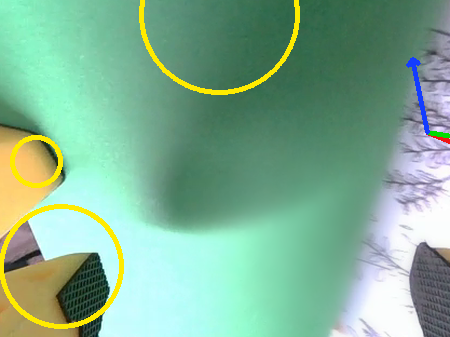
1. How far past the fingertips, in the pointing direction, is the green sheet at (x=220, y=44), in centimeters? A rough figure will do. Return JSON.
{"answer_cm": 1}
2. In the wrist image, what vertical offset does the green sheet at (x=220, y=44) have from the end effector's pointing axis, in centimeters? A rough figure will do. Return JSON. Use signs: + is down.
{"down_cm": -5}
